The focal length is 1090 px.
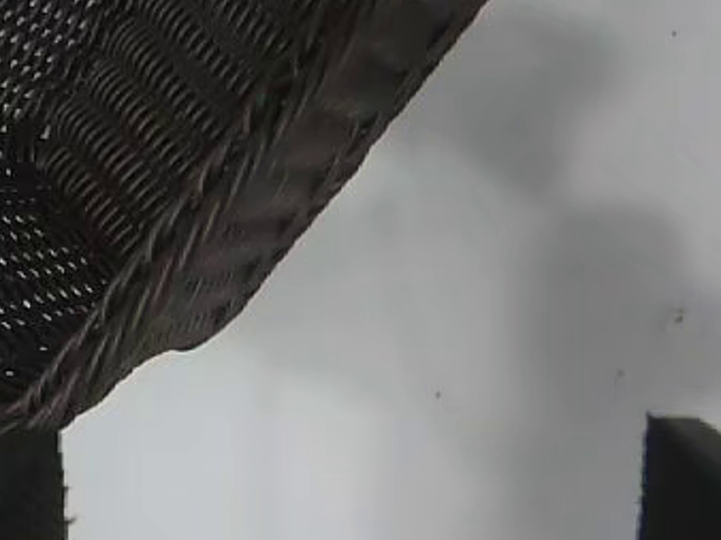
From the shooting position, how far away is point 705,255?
318 mm

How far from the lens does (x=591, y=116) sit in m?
0.342

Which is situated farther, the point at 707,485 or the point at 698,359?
the point at 698,359

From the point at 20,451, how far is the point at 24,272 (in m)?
0.286

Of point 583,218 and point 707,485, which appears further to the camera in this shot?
point 583,218

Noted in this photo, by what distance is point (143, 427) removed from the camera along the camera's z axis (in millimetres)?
401

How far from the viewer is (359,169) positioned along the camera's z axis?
380 millimetres

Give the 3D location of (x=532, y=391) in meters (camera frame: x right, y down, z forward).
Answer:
(0.052, 0.037, 0.334)

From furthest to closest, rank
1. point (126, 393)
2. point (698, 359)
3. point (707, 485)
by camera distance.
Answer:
point (126, 393), point (698, 359), point (707, 485)

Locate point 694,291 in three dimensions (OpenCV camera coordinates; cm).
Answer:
(9.5, 0.6, 31.7)

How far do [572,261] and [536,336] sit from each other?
1.00 inches

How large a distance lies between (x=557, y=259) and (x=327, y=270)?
0.082 meters

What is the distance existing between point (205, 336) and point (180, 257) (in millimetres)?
102

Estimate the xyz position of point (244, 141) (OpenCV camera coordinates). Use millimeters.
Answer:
(-30, -33, 280)

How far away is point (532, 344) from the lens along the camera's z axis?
337 millimetres

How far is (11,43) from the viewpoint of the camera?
41.3cm

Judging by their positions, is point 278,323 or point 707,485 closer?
point 707,485

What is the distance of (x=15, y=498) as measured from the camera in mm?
104

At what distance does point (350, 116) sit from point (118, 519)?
172 mm

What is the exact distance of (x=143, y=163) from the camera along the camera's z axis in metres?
0.409

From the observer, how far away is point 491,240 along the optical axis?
1.149 feet

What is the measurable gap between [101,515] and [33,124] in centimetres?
15.5

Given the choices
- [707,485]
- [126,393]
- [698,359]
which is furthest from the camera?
[126,393]
